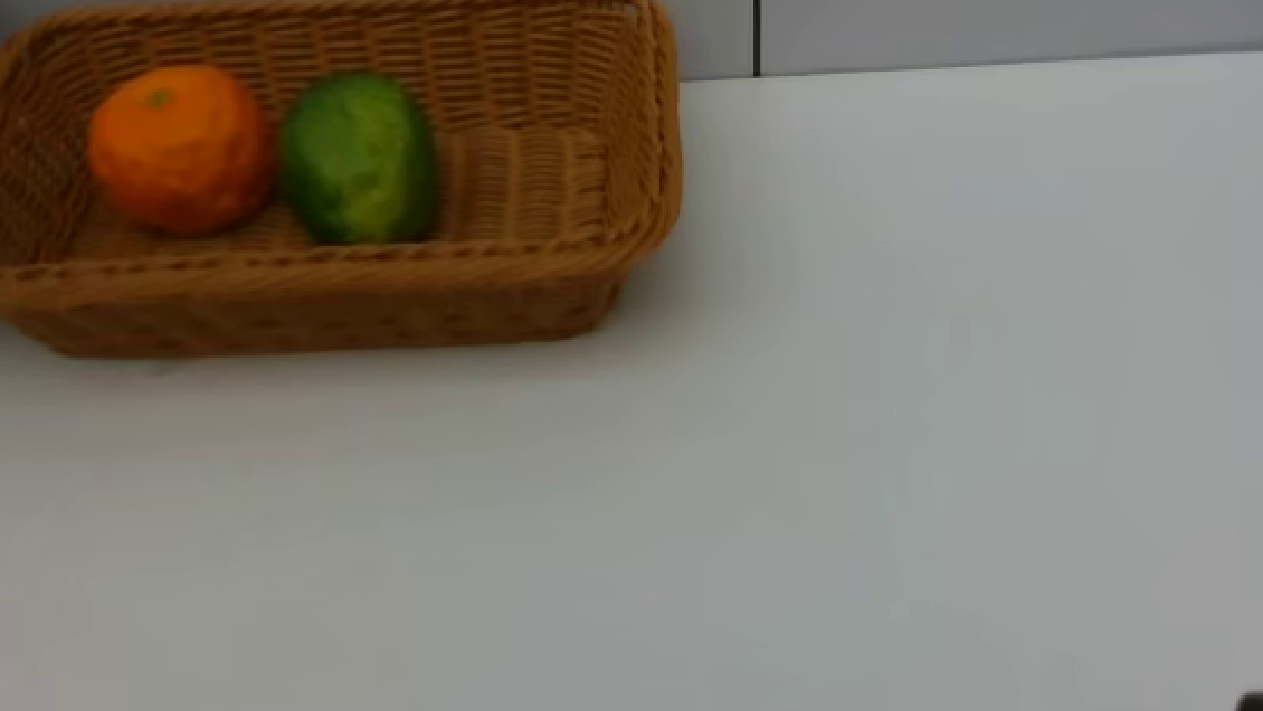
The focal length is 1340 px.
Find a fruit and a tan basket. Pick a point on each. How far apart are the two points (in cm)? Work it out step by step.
Fruit: at (179, 139), depth ≈ 53.4 cm
Tan basket: at (546, 88), depth ≈ 61.2 cm
Offset in the image plane ≈ 14.3 cm
Depth offset = 61.2 - 53.4 = 7.8 cm
Distance = √(offset in the image plane² + depth offset²) = √(14.3² + 7.8²) = 16.3 cm
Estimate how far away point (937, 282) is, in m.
0.544
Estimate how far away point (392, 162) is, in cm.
52.6
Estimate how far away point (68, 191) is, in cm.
57.9
